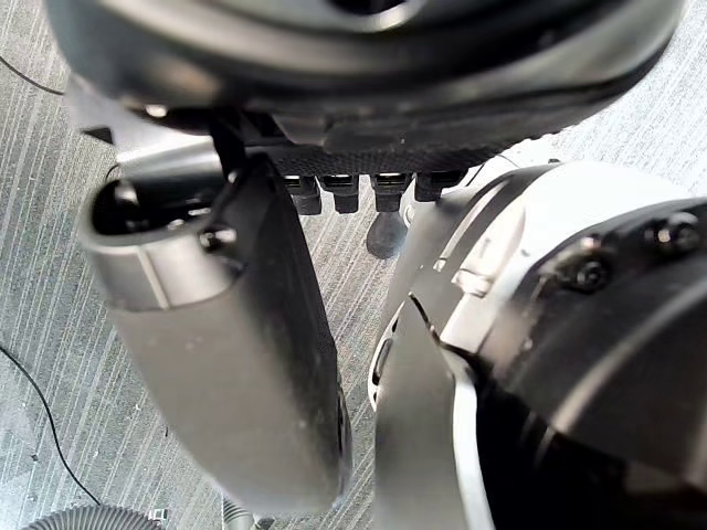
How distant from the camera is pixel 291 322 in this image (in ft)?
0.191

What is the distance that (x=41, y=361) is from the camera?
2.386 ft

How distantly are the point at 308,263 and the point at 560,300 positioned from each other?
52 millimetres

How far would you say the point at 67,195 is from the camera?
64.6cm

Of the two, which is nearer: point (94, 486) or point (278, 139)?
point (278, 139)

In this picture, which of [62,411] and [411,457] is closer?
[411,457]

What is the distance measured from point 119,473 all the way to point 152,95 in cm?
103.0

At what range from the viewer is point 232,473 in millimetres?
62

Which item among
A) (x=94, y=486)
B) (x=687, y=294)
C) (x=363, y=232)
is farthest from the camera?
(x=94, y=486)

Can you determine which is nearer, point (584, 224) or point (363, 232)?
point (584, 224)

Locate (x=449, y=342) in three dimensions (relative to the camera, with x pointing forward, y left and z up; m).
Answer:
(0.079, -0.021, -0.018)

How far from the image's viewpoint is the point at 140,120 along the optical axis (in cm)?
5.0

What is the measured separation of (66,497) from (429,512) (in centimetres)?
116.9

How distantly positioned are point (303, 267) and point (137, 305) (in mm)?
31

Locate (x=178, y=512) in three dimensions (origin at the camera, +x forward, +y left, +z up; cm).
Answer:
(77.9, 42.8, -57.6)

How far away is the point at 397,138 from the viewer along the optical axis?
0.194 ft

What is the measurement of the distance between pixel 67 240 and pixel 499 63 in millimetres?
866

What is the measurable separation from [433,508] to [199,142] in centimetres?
7.4

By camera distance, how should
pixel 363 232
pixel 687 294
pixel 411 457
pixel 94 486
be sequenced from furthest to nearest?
pixel 94 486 → pixel 363 232 → pixel 411 457 → pixel 687 294

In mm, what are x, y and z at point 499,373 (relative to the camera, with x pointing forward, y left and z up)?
(66, -28, -21)

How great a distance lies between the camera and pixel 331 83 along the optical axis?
4.6 centimetres

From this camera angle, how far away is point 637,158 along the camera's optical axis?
0.531 metres

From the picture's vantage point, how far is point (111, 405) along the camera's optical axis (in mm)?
733
